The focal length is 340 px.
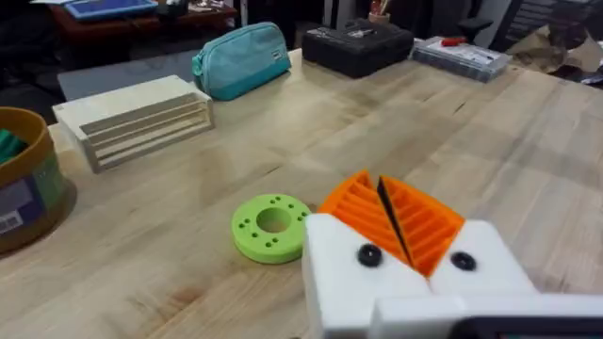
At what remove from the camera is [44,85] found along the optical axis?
2203mm

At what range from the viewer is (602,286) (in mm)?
346

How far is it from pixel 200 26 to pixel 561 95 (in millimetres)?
1331

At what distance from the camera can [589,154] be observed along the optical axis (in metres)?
0.543

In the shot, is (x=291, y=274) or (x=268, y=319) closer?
(x=268, y=319)

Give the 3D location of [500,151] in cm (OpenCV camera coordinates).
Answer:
(31.7, -3.4, 53.9)

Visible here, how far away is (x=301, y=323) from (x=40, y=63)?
253.3 centimetres

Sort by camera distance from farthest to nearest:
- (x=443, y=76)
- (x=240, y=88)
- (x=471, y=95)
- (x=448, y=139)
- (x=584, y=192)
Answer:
(x=443, y=76) > (x=471, y=95) > (x=240, y=88) > (x=448, y=139) > (x=584, y=192)

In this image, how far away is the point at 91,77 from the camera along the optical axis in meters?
1.261

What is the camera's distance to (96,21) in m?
1.269

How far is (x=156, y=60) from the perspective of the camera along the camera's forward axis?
1.408 metres

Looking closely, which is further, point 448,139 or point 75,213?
point 448,139

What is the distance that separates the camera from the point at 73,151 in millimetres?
478

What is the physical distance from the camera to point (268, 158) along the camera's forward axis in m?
0.489

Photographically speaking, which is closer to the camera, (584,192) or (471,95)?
(584,192)

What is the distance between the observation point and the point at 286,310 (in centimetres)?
30.8

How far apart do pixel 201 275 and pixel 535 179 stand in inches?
18.30

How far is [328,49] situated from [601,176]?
0.525 m

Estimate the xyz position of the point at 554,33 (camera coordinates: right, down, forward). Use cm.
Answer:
(104.6, -57.1, 140.3)

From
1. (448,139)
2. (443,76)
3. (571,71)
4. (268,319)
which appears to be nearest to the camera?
(268,319)

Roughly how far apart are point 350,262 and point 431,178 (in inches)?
15.28

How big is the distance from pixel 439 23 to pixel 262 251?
2123mm

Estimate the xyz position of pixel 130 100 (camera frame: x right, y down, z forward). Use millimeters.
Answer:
(-242, -105, 494)
